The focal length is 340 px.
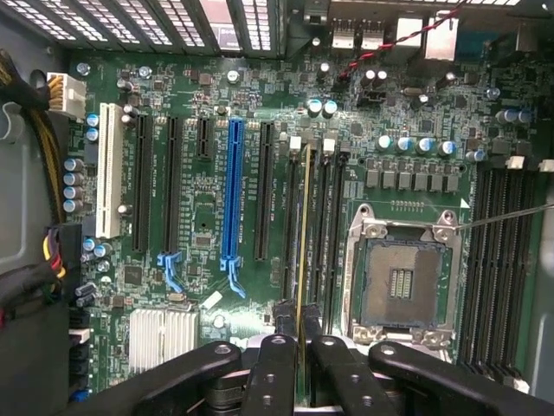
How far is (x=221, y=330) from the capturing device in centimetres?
23.6

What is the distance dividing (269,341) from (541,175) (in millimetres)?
222

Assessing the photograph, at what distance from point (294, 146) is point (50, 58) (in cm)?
17.0

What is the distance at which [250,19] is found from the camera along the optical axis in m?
0.174

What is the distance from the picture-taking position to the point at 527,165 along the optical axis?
0.207 meters

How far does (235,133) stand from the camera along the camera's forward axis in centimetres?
22.1

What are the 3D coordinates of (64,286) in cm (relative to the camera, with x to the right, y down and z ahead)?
(-13.6, 4.8, 21.7)

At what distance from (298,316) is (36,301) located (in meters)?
0.158

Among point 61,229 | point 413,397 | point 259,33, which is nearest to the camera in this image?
point 413,397

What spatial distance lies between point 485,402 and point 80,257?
239 mm

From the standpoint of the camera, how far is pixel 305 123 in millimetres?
226

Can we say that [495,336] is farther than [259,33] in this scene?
Yes

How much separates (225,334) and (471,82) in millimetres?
236

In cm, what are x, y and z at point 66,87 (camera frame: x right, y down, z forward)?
(-12.8, -7.6, 20.6)

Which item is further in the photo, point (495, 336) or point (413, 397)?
point (495, 336)

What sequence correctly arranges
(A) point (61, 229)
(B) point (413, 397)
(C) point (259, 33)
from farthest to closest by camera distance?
(A) point (61, 229)
(C) point (259, 33)
(B) point (413, 397)

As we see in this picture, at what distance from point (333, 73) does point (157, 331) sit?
0.208m

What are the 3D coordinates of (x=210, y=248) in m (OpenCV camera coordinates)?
(-0.045, 0.025, 0.233)

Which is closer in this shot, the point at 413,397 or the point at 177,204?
the point at 413,397

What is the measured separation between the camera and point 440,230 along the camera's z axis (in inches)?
8.83

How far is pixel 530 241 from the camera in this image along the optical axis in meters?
0.228

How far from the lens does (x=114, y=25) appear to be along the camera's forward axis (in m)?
0.190

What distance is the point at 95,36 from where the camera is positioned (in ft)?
0.682
